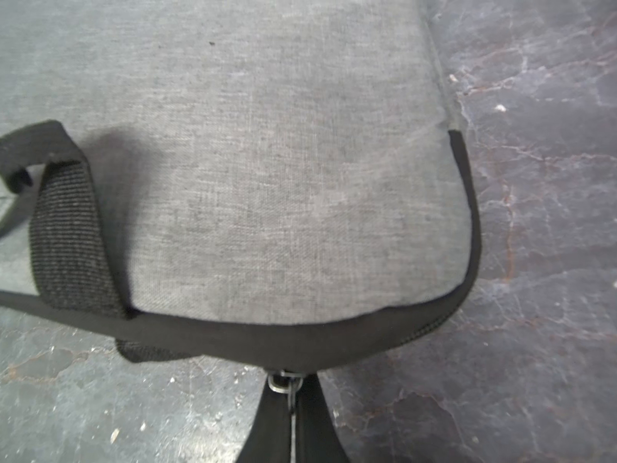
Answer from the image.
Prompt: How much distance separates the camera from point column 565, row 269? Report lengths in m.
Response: Its depth is about 0.112 metres.

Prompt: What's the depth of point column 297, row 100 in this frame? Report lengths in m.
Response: I'd say 0.104 metres.

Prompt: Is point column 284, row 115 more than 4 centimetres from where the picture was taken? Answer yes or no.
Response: yes

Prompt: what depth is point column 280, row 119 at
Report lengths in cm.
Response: Around 10.0 centimetres.

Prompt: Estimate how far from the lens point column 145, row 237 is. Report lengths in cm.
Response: Its depth is about 8.0 centimetres.

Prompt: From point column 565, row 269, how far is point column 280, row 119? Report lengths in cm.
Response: 12.9 centimetres

